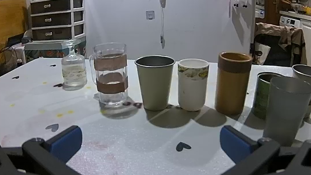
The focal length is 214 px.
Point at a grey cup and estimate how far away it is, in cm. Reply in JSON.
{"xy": [289, 109], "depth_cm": 26.2}
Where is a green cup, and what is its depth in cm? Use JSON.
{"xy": [263, 93], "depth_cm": 37.7}
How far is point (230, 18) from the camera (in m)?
1.224
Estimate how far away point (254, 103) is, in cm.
41.2
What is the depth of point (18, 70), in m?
0.696
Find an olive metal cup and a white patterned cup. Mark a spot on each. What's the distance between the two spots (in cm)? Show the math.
Olive metal cup: pixel (154, 82), depth ≈ 41.3 cm
White patterned cup: pixel (193, 84), depth ≈ 40.2 cm
Difference across the image ≈ 7.3 cm
Depth difference = 41.3 − 40.2 = 1.1 cm
Distance = √(difference across the image² + depth difference²) = √(7.3² + 1.1²) = 7.4 cm
